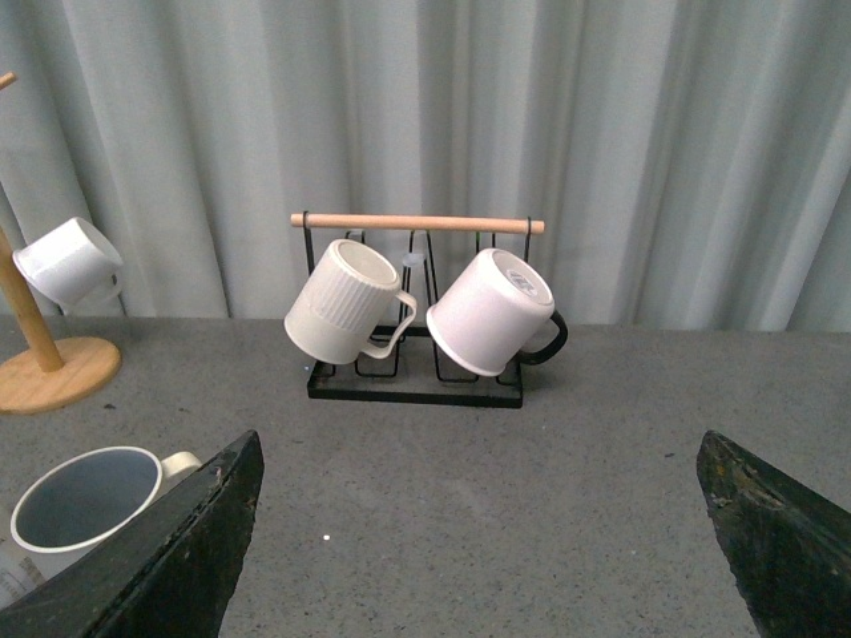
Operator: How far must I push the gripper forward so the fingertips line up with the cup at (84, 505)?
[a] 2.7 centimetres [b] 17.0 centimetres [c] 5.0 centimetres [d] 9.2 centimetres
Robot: b
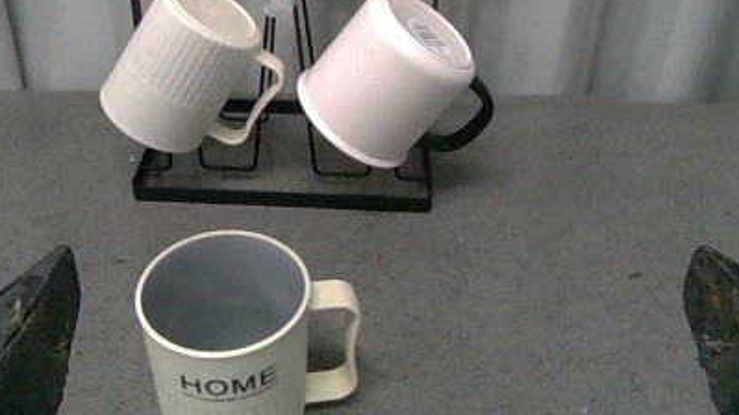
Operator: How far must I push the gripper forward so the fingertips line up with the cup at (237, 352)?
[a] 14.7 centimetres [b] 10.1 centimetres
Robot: a
